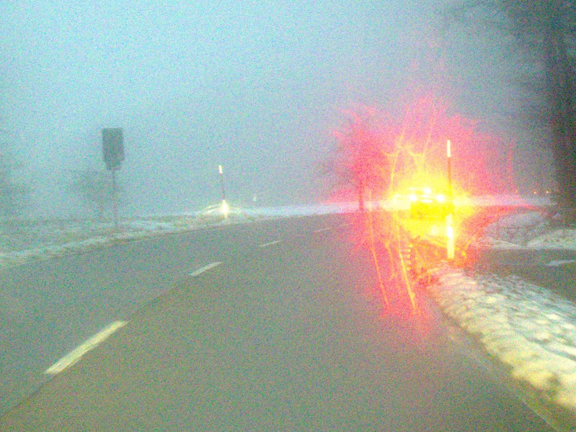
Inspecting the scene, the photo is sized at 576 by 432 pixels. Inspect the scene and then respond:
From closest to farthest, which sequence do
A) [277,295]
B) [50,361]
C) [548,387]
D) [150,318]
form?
[548,387], [50,361], [150,318], [277,295]

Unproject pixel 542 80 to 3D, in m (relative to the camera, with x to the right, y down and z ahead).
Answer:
(7.32, -3.88, 41.55)

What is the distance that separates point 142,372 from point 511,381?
9.68ft

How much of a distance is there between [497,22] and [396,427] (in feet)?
169

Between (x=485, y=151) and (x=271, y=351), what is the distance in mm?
13349

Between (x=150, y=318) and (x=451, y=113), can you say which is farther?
(x=451, y=113)

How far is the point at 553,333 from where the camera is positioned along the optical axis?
13766 millimetres

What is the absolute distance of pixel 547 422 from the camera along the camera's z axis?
955cm

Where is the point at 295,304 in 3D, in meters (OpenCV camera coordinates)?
(0.10, 1.14, 18.82)

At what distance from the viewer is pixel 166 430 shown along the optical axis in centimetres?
902

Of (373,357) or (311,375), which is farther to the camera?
(373,357)

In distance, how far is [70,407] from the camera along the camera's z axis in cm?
979

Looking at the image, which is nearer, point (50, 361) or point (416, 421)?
point (416, 421)

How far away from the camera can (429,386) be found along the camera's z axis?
11.0 metres

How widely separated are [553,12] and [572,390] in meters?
30.5

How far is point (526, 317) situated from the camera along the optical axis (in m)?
15.1

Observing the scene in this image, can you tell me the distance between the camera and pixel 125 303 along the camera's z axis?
59.4ft

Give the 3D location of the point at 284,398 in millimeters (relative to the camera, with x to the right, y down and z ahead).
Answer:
(-29, 1298, 10336)

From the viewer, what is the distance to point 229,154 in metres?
54.9

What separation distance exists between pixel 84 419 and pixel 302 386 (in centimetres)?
229

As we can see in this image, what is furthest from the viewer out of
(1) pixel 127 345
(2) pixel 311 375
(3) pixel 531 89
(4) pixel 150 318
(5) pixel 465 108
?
(3) pixel 531 89

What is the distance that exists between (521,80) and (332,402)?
107 feet

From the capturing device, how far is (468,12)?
159ft
